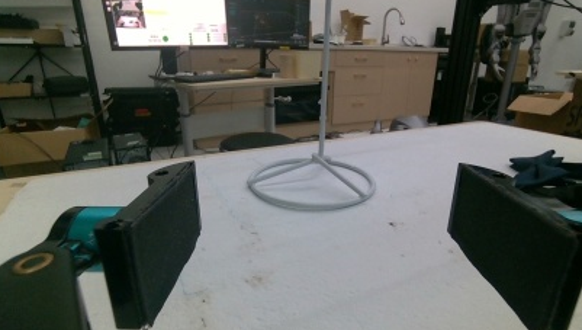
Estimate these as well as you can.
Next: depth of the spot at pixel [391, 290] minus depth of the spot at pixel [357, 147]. -28.3 cm
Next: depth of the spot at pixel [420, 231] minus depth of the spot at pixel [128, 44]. -117.7 cm
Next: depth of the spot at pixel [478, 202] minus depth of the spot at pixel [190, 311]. -8.9 cm
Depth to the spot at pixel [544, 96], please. 195.8 cm
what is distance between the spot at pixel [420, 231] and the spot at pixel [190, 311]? 17.8 cm
